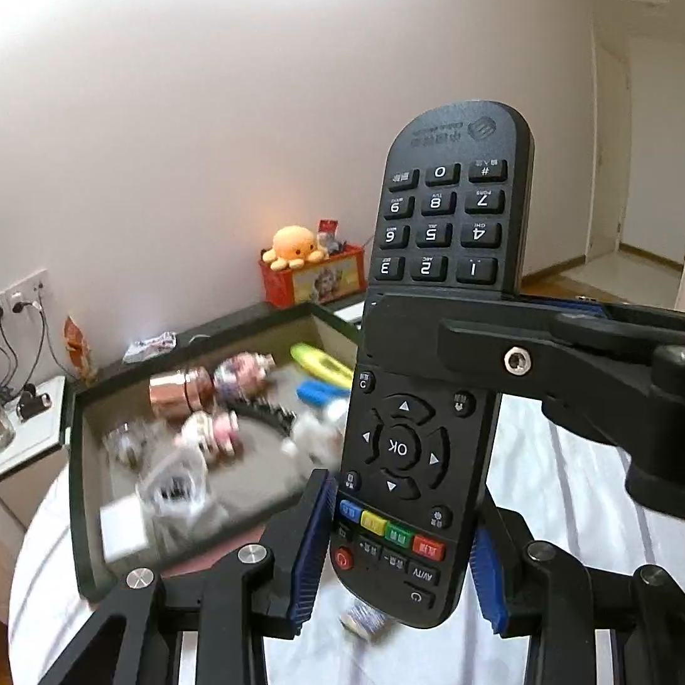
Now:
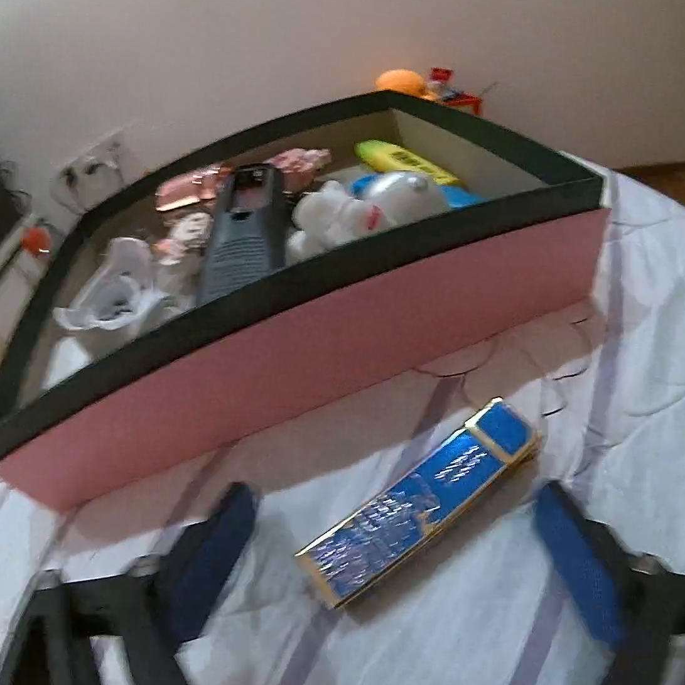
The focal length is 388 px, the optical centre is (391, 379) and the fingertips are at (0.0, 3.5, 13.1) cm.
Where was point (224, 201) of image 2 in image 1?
[204, 402]
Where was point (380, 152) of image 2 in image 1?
[311, 359]
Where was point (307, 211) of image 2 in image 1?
[298, 435]
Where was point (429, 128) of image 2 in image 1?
[344, 340]
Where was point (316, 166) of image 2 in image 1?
[266, 372]
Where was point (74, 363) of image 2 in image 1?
[127, 532]
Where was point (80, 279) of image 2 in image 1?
[91, 457]
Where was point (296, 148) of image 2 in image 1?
[246, 353]
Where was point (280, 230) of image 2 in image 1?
[266, 436]
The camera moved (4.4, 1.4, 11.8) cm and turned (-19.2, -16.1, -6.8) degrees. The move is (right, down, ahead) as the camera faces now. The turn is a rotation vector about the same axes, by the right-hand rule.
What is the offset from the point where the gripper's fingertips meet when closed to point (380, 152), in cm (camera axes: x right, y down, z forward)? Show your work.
Match in image 1: (311, 359)
Lens distortion: too large to triangulate
Depth ≈ 24.7 cm
Right of the camera ≈ -0.8 cm
Down from the camera ≈ -16.5 cm
Offset = (right, down, depth) − fingertips = (-0.8, -16.5, 24.7) − (0.0, 3.5, 13.1) = (-0.8, -20.0, 11.6) cm
Between the fingers? no
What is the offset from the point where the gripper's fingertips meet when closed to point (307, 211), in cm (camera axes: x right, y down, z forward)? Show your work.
Match in image 1: (298, 435)
Lens distortion: large, but it has little effect on this depth
With the camera's turn undone = (298, 435) rotated by (19.2, 16.1, 6.8) degrees = (411, 299)
Disparity in x = 411 − 307 = 104 px
Pixels from centre = 411 − 391 = 20 px
Depth = (focal length × move right − pixels from centre × move ahead) ÷ disparity = (388 × 4.4 − 20 × 11.8) ÷ 104 = (1707.2 − 236) ÷ 104 = 1471.2 ÷ 104 = 14.1 cm
Right of the camera ≈ -3.3 cm
Down from the camera ≈ -6.7 cm
Offset = (right, down, depth) − fingertips = (-3.3, -6.7, 14.1) − (0.0, 3.5, 13.1) = (-3.3, -10.2, 1.0) cm
Between the fingers? no
